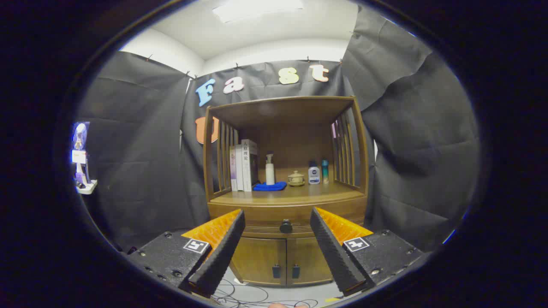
Of the two, the surface at (309, 215) and the surface at (307, 67), the farther is the surface at (307, 67).
The estimated depth of the surface at (290, 232) from the camera is 37.6 cm.
In this image, the depth of the dark round knob located at (286, 226) is roughly 34.1 cm.
In camera coordinates, the wooden cabinet located at (286, 201) has a depth of 43.3 cm.
The segment joining the surface at (375, 102) and the dark round knob located at (286, 226) has a length of 109.8 cm.
Between the surface at (375, 102) and the surface at (209, 138), the object deeper in the scene is the surface at (375, 102).
From the lens, the surface at (292, 56) is about 125.9 cm away.
